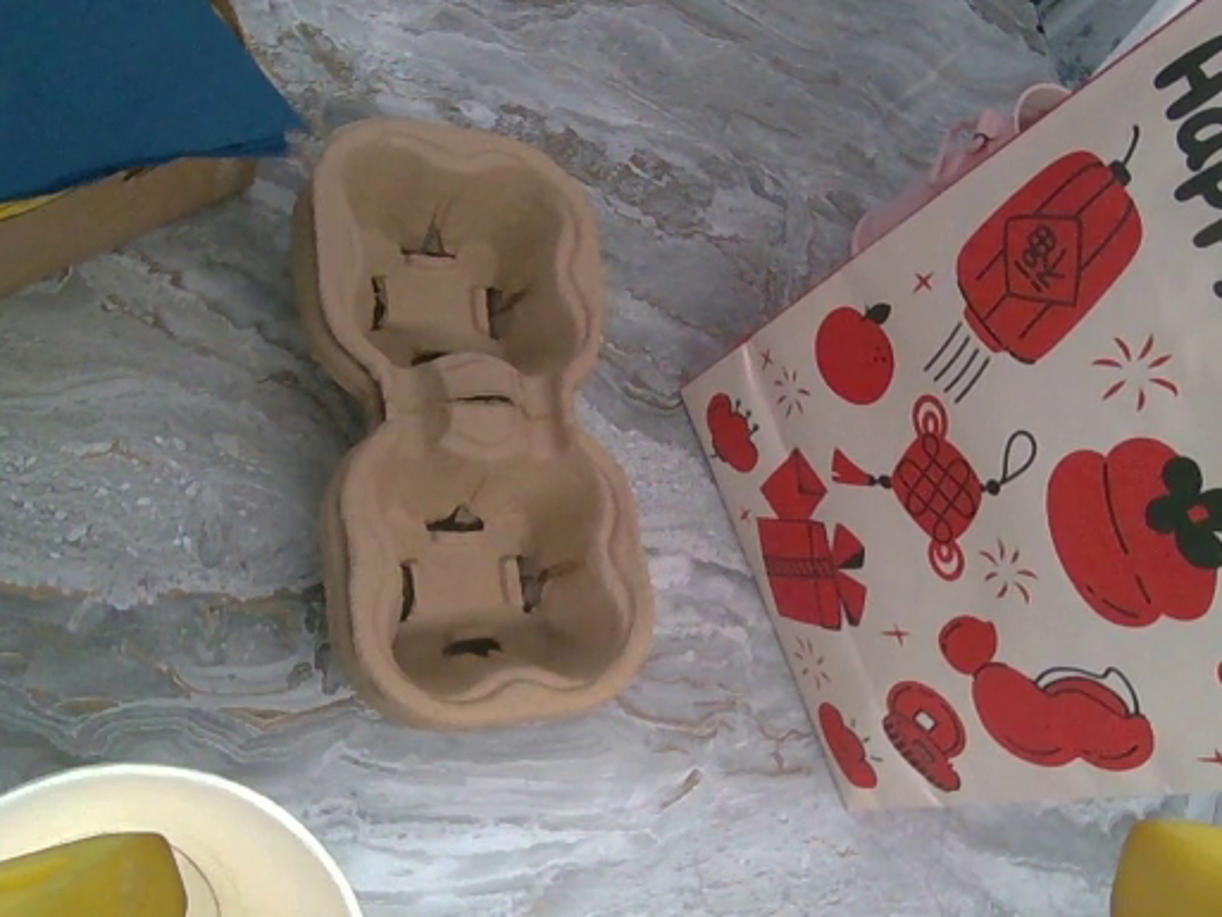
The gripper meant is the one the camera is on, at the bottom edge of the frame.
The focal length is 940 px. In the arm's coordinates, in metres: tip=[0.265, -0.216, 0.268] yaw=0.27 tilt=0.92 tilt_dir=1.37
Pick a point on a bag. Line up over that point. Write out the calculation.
Bag: pixel (1049, 463)
Spot straight below the gripper: (365, 872)
Gap right in the picture ≈ 0.197 m
Gap up in the picture ≈ 0.119 m
Picture right, in the arm's axes = (cos(yaw), sin(yaw)) = (cos(0.27), sin(0.27)) = (0.964, 0.267)
Picture up, in the arm's axes = (-sin(yaw), cos(yaw)) = (-0.267, 0.964)
Move = gap right * picture right + gap up * picture up = 0.197 * (0.964, 0.267) + 0.119 * (-0.267, 0.964) = (0.158, 0.167) m
New position = tip + move = (0.265, -0.216) + (0.158, 0.167) = (0.423, -0.049) m
Distance to move = sqrt(0.158^2 + 0.167^2) = 0.230 m
Lined up to begin with (within 0.02 m)? 0.230 >= 0.02, so no
